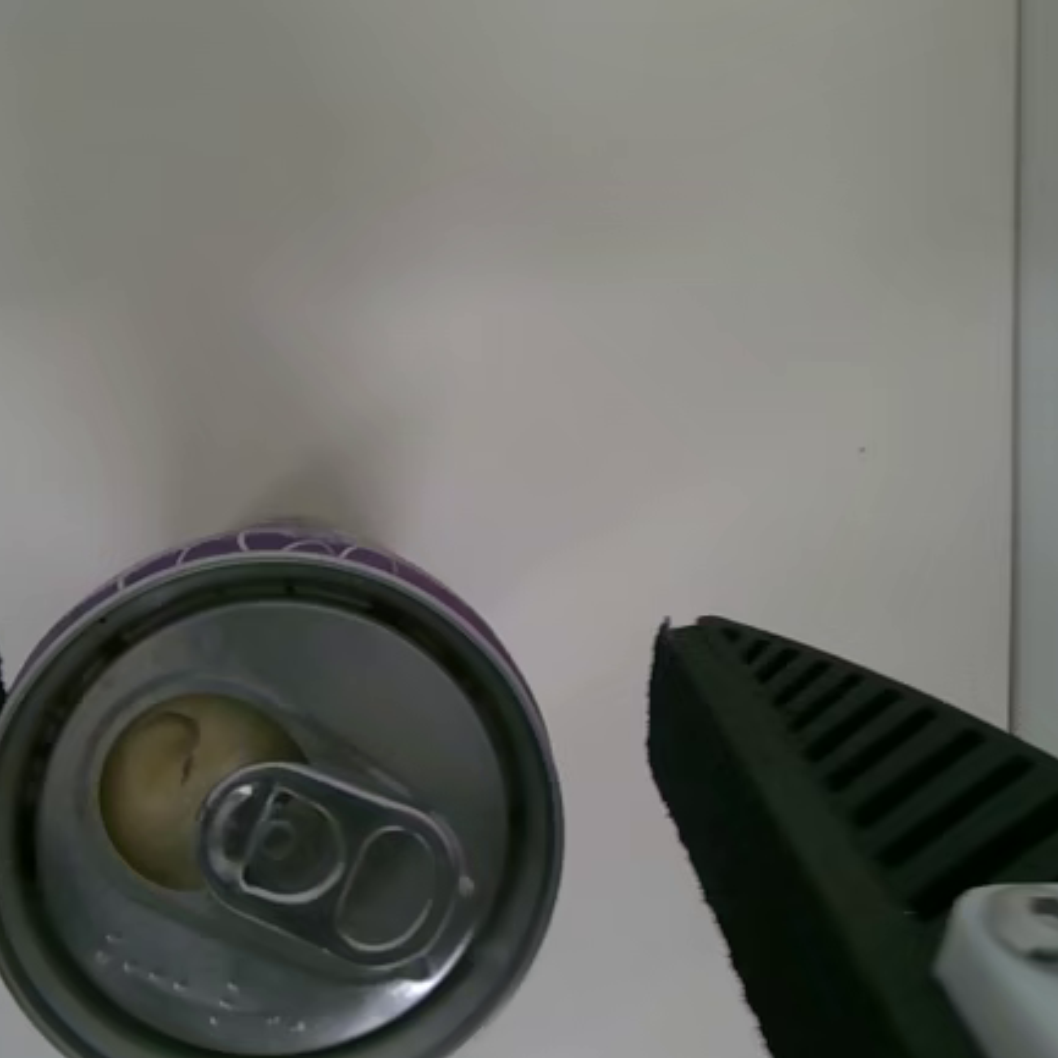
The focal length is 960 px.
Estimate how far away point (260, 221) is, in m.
0.229
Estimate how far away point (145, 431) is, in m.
0.231
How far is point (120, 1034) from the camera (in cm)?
9.1
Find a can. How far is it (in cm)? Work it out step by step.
Pixel: (267, 817)
Edge pixels: (44, 1035), (483, 623)
Apparent size = sqrt((483 - 44)^2 + (1035 - 623)^2) = 602 px
Physical size ≈ 5.7 cm
Distance = focal length * physical size / apparent size = 960 * 5.7 / 602 = 9.1 cm
